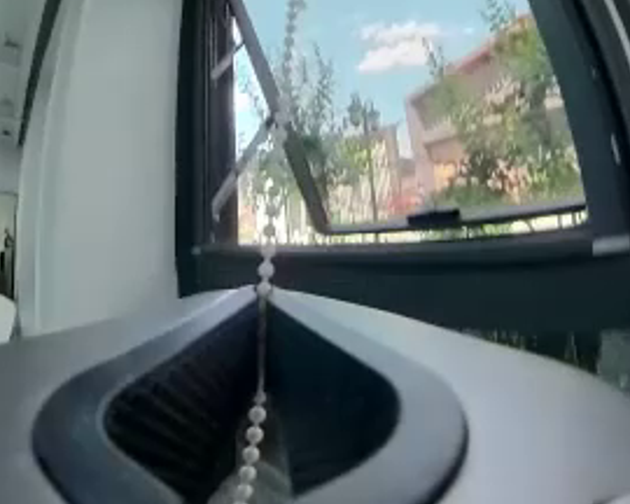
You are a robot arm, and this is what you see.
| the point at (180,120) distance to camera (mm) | 695 |
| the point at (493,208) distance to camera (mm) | 621 |
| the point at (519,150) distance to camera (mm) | 542 |
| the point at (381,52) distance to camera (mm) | 601 |
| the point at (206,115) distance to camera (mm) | 702 |
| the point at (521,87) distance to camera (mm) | 495 |
